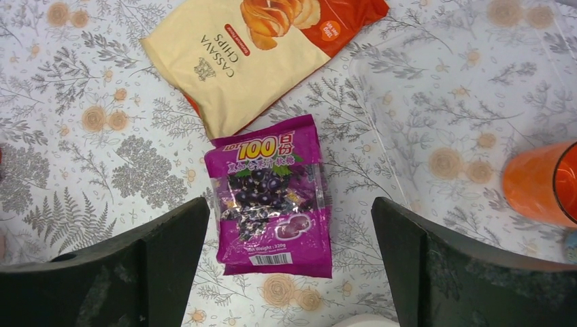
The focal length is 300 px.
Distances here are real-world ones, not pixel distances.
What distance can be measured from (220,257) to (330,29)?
30.4 centimetres

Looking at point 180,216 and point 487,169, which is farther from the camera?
point 487,169

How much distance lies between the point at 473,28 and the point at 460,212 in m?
0.231

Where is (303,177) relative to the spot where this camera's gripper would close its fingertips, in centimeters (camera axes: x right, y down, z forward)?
(1.4, -0.7, 16.7)

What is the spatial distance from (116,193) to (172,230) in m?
0.383

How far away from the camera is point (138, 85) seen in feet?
1.408

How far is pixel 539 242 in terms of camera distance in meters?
0.341

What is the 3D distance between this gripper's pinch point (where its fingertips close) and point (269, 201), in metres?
0.168

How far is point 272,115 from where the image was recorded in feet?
1.303

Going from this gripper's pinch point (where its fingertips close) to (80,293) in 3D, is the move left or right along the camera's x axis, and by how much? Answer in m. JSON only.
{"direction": "left", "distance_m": 0.043}

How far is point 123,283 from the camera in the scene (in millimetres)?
76

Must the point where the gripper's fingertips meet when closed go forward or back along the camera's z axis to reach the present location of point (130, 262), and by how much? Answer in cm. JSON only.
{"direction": "back", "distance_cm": 7.0}

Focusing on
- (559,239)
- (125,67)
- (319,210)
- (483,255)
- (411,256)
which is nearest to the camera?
(483,255)

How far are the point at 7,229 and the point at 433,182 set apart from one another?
0.623 metres

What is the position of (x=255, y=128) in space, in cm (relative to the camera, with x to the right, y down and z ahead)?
(-4.8, -5.2, 39.9)

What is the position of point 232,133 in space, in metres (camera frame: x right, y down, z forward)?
(-0.079, -0.044, 0.394)

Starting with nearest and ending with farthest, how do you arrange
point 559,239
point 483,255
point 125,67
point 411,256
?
point 483,255 → point 411,256 → point 559,239 → point 125,67

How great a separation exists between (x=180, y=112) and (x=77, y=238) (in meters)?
0.242

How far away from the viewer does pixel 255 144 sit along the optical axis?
32.8 centimetres

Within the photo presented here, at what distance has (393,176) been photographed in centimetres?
37.0

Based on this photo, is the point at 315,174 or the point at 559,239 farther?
the point at 559,239

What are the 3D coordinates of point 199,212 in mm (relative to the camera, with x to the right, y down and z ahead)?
(-43, 21, 137)

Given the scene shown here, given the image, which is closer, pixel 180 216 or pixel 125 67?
pixel 180 216

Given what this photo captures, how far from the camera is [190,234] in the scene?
0.124m

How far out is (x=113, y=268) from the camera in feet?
0.237

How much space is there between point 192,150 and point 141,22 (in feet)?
0.695

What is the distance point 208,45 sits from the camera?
0.389 metres
